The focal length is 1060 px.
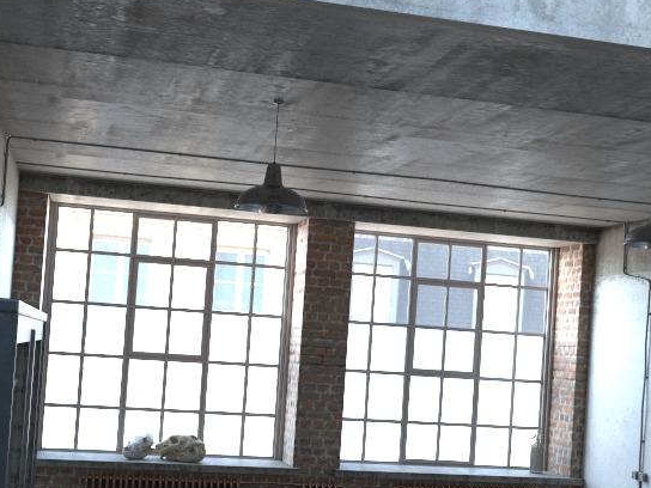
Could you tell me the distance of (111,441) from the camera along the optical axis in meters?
12.3

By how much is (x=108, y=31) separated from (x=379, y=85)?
49.5 inches

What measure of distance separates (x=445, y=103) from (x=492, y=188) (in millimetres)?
3499

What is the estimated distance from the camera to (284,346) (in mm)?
12813

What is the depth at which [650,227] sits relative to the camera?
25.7ft

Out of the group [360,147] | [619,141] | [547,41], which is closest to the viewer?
[547,41]

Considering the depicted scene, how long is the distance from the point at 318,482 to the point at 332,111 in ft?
18.9

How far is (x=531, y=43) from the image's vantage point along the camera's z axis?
4.09m

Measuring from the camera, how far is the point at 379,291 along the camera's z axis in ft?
43.3

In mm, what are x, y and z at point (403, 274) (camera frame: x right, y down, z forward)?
(983, 385, 13294)

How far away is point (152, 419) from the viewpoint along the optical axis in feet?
40.9

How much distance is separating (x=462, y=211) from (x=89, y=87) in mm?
5888

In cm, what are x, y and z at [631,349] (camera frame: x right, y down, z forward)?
(346, 120, 1193)

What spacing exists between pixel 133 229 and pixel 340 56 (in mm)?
8462

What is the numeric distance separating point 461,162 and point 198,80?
3026 millimetres

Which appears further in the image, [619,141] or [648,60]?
[619,141]

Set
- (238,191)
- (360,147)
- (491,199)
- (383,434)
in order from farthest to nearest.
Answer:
1. (383,434)
2. (238,191)
3. (491,199)
4. (360,147)

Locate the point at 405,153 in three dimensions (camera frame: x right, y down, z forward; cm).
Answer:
(67, -76, 901)

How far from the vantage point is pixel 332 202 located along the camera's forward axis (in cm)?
1226

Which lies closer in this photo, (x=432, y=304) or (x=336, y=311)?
(x=336, y=311)

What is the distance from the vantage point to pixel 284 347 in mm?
12812

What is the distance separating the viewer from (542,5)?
3963mm
